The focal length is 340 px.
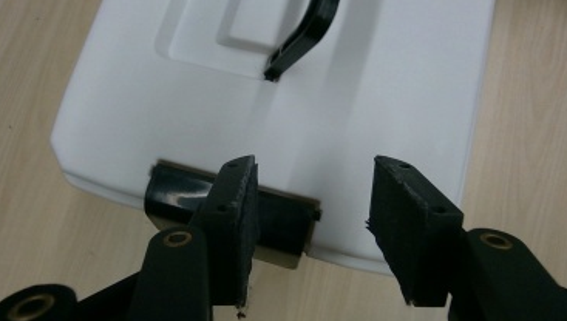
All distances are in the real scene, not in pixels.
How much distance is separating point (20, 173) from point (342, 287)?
0.295 m

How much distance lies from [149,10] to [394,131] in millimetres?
124

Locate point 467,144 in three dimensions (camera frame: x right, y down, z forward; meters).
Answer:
(0.076, -0.007, 0.138)

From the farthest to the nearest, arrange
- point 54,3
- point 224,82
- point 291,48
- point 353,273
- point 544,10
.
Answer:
point 54,3 → point 544,10 → point 353,273 → point 224,82 → point 291,48

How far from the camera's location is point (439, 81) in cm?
14.2

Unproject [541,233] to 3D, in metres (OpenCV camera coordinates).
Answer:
(0.204, 0.058, 0.261)

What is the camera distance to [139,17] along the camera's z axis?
15.5cm

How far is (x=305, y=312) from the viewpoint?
25.9 centimetres

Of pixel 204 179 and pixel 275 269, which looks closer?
pixel 204 179

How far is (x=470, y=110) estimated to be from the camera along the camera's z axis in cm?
14.0

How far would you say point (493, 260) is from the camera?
0.062m

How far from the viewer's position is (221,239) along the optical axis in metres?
0.072

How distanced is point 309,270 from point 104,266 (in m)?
0.169

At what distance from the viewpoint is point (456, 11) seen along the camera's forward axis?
0.484 ft

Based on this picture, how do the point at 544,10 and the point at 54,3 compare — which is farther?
the point at 54,3

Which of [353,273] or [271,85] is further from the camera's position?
[353,273]

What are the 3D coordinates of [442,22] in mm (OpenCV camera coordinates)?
(70, -61, 147)

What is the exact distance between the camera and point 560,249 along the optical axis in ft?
0.848

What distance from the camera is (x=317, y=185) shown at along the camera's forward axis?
13.6cm

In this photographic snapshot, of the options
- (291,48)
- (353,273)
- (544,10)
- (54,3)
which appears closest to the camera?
(291,48)

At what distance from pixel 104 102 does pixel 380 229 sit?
0.128m

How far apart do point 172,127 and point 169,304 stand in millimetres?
104

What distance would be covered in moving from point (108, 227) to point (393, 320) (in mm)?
242
